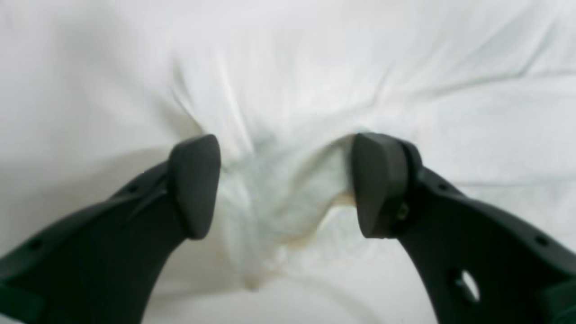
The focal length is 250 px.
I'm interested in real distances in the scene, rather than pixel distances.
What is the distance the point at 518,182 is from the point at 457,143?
37mm

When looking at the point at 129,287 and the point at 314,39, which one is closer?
the point at 129,287

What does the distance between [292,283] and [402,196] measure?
10.5 cm

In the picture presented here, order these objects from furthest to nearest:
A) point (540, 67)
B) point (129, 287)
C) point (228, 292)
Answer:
point (228, 292) → point (540, 67) → point (129, 287)

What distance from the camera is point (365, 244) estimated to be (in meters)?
0.14

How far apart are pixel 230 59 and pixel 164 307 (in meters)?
0.17

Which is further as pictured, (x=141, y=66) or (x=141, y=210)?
(x=141, y=66)

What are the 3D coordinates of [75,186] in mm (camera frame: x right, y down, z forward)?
(-148, 15, 165)

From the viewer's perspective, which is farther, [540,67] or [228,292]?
[228,292]

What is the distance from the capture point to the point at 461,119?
4.90 inches

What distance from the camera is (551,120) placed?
0.391 feet

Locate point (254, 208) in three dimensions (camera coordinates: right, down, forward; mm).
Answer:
(-23, 26, 144)

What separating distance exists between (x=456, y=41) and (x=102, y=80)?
0.659 feet

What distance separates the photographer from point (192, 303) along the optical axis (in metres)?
0.17

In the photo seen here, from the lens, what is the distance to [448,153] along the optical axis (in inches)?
5.02

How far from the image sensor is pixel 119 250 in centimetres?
6.4

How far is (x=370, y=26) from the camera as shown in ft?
0.41

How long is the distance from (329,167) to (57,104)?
179mm

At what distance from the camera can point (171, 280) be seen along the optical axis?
0.17 meters

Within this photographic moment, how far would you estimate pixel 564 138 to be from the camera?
120 mm

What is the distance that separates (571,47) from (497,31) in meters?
0.04

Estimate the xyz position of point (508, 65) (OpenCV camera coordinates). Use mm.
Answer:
(106, -49, 118)

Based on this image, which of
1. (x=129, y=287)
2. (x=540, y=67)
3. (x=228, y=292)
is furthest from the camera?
(x=228, y=292)
